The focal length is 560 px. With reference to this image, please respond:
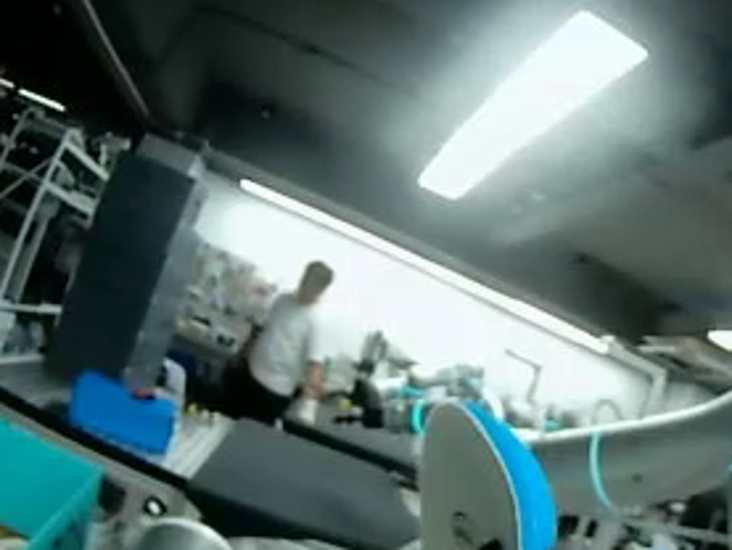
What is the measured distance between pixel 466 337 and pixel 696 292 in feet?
6.520

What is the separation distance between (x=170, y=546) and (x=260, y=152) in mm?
4505

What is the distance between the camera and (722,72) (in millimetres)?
2013

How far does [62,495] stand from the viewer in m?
0.658

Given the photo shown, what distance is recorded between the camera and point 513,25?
2.458 meters

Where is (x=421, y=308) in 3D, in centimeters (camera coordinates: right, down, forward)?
(47.5, 28.3, 477.8)

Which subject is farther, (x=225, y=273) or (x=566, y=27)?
(x=225, y=273)

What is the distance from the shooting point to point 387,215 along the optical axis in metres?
4.549

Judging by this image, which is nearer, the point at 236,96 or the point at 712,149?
the point at 712,149

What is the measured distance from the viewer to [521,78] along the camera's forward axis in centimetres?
199.4

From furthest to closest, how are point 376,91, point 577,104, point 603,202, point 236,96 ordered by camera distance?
point 236,96 → point 376,91 → point 603,202 → point 577,104

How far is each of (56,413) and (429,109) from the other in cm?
278.4

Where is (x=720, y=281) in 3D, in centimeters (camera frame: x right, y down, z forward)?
(262.6, -1.0, 360.4)

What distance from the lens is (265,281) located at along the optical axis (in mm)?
4700

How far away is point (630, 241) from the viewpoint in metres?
3.833

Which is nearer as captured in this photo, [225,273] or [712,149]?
[712,149]

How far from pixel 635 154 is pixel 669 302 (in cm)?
217.2

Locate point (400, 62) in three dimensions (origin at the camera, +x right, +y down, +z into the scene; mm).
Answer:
(143, -1247, 3133)

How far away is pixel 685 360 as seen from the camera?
4362mm

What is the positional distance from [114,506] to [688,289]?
4.273 m

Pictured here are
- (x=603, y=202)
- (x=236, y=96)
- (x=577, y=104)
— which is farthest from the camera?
(x=236, y=96)

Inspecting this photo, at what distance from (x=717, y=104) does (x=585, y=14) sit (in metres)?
1.143

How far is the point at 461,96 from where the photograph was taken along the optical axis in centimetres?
316.9
